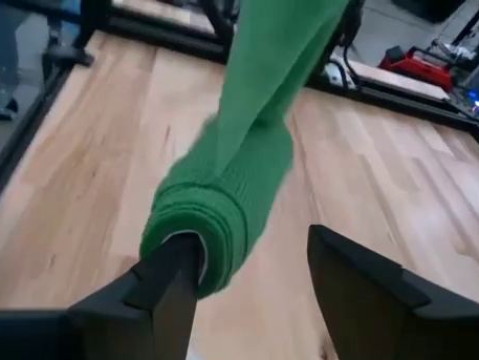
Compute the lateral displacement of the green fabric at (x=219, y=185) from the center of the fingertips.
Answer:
1.2 centimeters to the left
